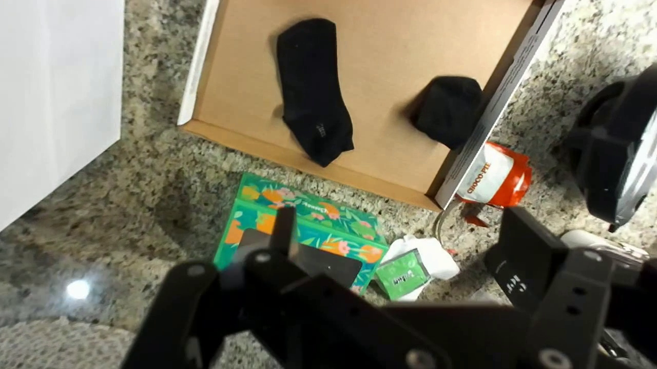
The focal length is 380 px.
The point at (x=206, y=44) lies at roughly 0.473m from the camera.
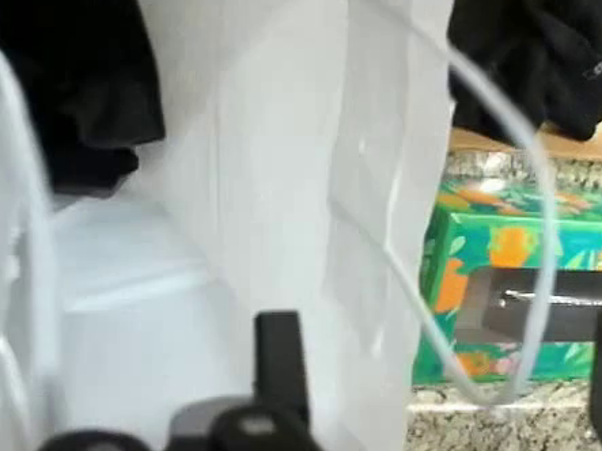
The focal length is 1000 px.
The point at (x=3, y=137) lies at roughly 0.241m from the camera.
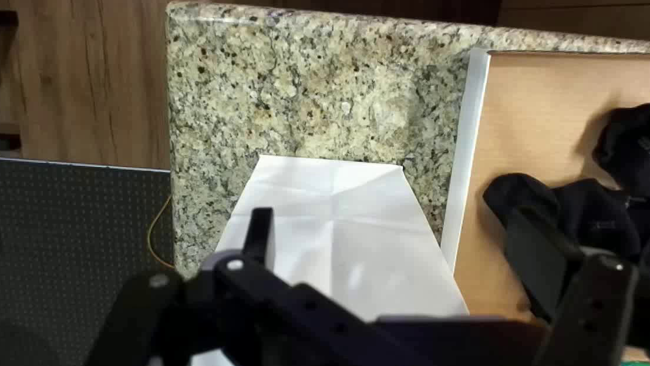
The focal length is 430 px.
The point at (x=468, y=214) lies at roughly 0.469m from the camera.
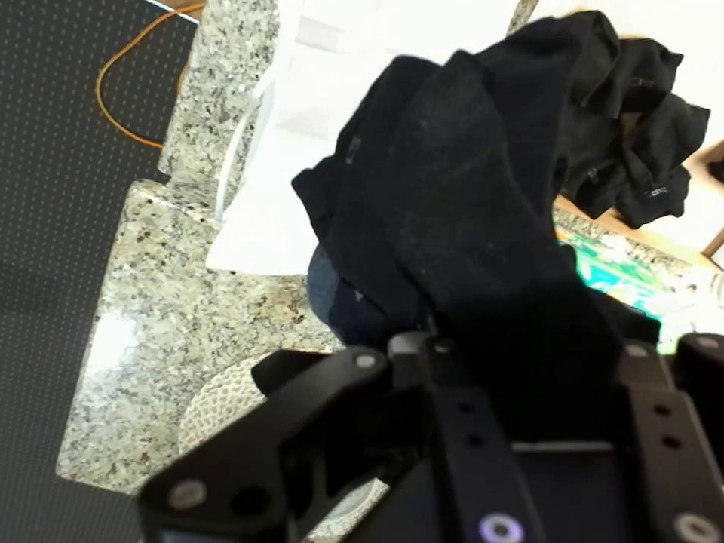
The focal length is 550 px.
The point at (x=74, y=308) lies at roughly 1.796m from the camera.
